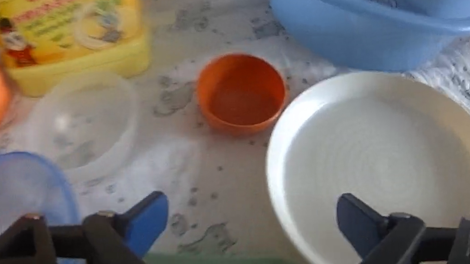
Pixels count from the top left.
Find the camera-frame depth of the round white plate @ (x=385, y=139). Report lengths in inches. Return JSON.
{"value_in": 9.9}
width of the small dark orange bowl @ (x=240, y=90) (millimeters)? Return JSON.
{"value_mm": 66}
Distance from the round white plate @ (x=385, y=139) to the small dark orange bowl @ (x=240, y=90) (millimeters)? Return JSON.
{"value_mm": 123}
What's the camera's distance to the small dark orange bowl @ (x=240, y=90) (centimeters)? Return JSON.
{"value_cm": 26.7}
